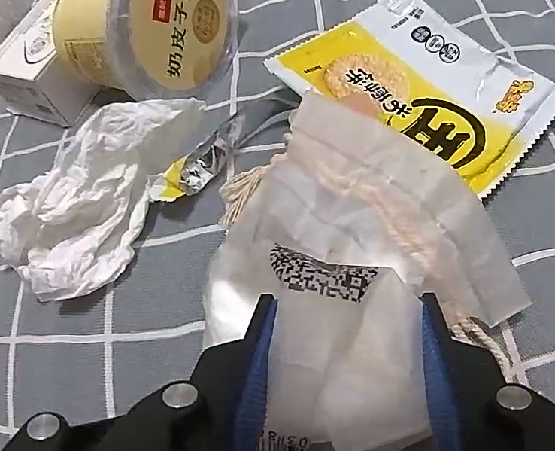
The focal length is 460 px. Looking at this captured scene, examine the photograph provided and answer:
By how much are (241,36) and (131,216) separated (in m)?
0.124

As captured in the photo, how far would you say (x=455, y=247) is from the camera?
0.118 m

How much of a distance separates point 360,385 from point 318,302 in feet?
0.073

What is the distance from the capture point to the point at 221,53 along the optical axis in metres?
0.229

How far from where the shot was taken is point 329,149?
0.474 feet

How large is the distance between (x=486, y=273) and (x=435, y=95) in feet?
0.315

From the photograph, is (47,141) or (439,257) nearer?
(439,257)

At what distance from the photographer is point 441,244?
0.384 feet

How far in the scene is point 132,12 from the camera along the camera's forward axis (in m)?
0.170

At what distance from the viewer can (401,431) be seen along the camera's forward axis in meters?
0.104

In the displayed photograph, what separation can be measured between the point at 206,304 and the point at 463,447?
0.088 metres

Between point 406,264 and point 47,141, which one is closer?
point 406,264

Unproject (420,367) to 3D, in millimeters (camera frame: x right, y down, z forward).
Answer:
(33, 35, 104)

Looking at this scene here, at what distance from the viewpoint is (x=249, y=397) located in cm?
8.2

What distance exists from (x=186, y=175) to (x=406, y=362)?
10.7cm

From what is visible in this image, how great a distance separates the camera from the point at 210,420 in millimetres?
74

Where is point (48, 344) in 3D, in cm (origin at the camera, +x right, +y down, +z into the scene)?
(-9.0, 4.6, 16.0)

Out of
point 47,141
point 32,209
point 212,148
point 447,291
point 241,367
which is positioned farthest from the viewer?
point 47,141

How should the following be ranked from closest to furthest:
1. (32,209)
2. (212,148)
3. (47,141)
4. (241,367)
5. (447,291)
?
(241,367) < (447,291) < (32,209) < (212,148) < (47,141)

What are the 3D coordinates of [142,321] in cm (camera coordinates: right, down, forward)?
(-4.9, 3.4, 15.9)

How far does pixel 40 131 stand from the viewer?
241mm

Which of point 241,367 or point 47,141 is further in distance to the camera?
point 47,141

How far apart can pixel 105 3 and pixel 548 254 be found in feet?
0.656
